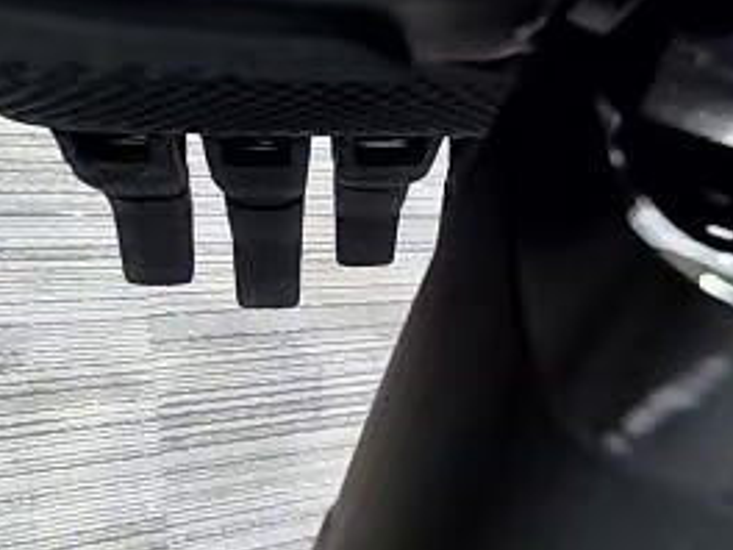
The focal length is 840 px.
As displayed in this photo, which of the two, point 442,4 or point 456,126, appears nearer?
point 442,4

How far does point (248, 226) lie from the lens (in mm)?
156

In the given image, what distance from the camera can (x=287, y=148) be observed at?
12.5cm

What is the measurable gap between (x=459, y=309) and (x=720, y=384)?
2.3 centimetres

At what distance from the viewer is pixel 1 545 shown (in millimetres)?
584

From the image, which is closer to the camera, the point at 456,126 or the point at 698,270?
the point at 698,270

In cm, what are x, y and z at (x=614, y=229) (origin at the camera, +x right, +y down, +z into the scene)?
(1.9, -0.3, 6.2)

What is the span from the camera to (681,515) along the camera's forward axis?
0.063 metres

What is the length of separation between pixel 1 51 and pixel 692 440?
0.200ft

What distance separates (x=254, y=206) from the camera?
0.148 metres

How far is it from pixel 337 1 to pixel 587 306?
0.029m

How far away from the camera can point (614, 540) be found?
0.065 metres

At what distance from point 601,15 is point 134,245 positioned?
12.8 cm

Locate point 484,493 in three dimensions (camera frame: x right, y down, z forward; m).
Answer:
(0.010, 0.018, 0.070)

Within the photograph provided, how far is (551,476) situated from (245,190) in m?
0.087

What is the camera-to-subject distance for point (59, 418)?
23.97 inches

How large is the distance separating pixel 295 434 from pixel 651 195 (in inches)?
25.31

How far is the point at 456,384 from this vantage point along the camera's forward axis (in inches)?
2.89

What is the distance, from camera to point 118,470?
0.623m

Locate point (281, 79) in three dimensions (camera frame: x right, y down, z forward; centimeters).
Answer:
(-0.8, -1.8, 7.5)
